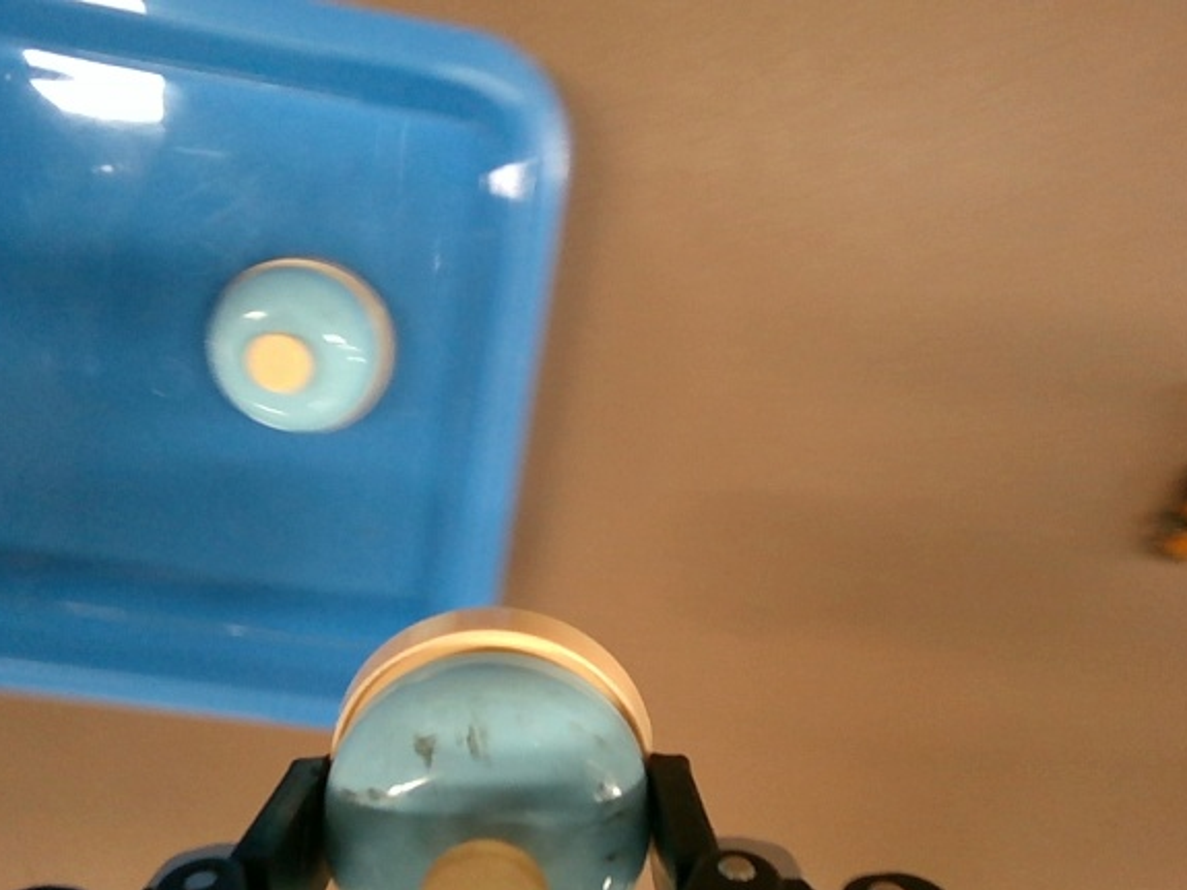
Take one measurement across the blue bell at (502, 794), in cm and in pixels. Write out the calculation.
True span ~ 5.5 cm
Endpoints: (327, 791), (647, 798)
Span in pixels = sqrt((647 - 327)**2 + (798 - 791)**2) = 320 px
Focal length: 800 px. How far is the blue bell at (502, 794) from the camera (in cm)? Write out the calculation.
Distance = focal length * true span / span in pixels = 800 * 5.5 / 320 = 13.8 cm
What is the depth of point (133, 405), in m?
0.310
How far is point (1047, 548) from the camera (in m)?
0.348
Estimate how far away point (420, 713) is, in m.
0.134
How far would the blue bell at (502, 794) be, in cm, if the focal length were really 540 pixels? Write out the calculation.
Distance = focal length * true span / span in pixels = 540 * 5.5 / 320 = 9.3 cm
